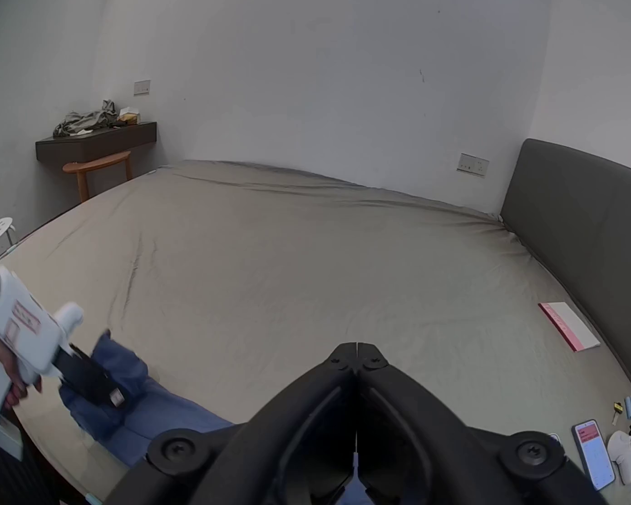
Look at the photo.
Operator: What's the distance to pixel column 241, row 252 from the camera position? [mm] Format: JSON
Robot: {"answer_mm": 693}
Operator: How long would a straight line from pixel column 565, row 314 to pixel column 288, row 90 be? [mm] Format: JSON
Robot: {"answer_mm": 1552}
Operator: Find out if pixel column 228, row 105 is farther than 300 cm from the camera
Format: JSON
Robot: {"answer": false}
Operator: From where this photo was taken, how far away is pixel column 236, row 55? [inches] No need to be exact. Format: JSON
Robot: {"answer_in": 44}
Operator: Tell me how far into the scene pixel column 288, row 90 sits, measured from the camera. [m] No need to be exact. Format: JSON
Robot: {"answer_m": 1.18}
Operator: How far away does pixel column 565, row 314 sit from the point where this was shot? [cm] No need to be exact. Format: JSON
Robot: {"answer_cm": 51}
